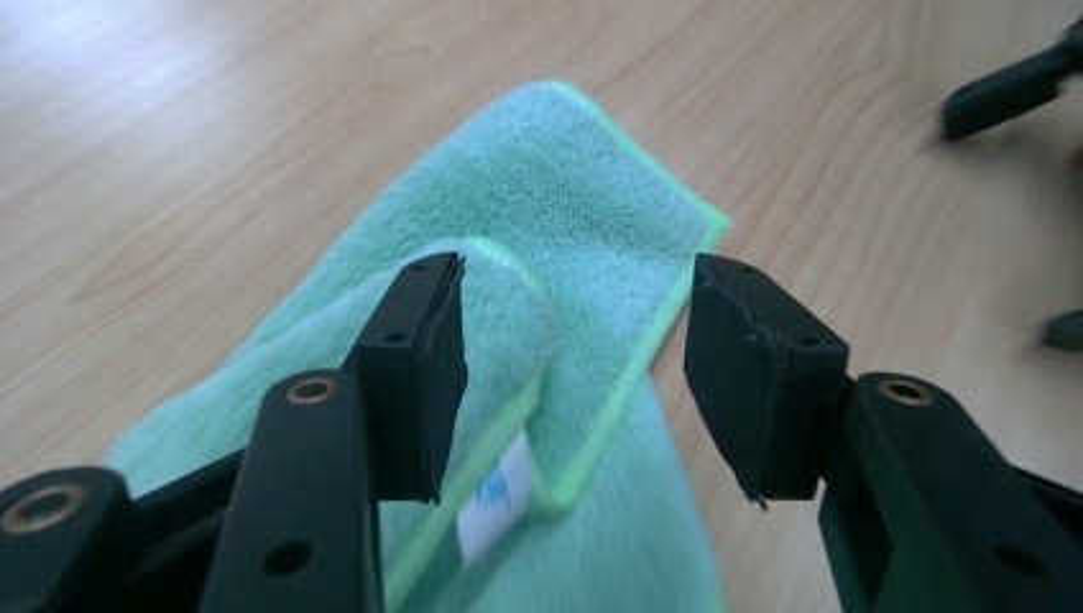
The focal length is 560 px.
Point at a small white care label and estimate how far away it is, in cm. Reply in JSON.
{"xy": [494, 509], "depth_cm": 14.3}
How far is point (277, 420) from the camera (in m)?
0.068
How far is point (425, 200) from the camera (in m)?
0.187
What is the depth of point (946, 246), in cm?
21.1
